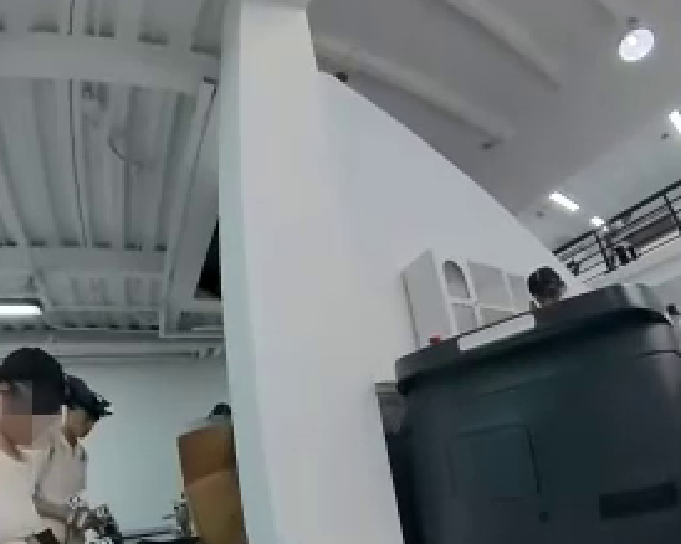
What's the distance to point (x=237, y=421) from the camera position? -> 67.5cm
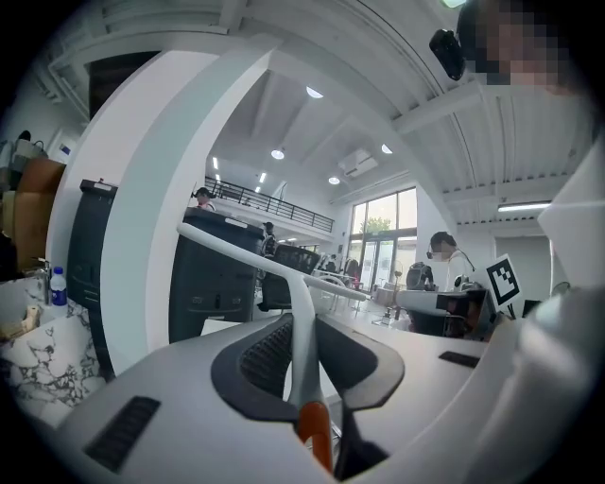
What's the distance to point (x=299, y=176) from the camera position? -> 632.7cm
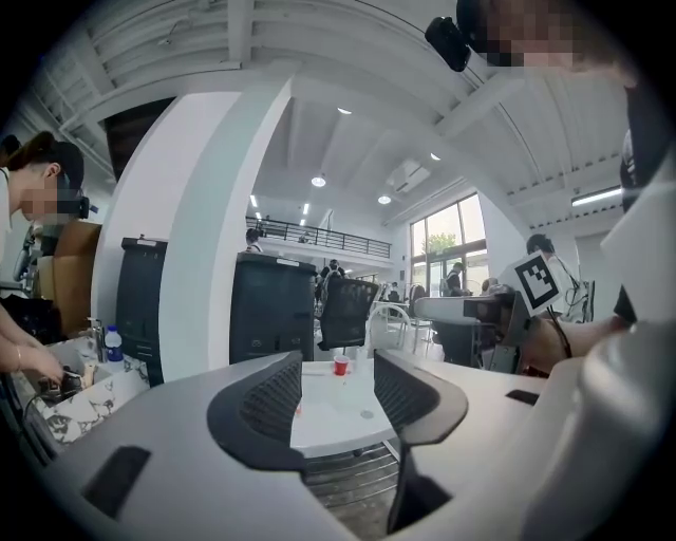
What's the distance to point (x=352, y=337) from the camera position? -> 134.2cm
